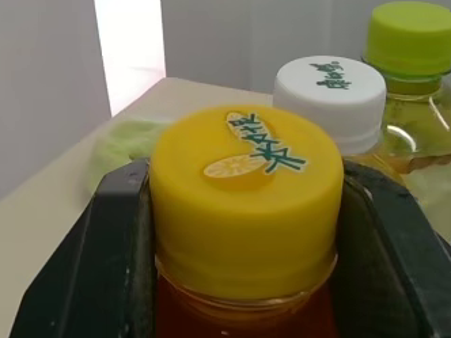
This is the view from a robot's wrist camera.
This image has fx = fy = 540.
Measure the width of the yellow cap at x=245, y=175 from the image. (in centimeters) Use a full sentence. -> In reality, the yellow cap at x=245, y=175 is 2.7 centimeters wide.
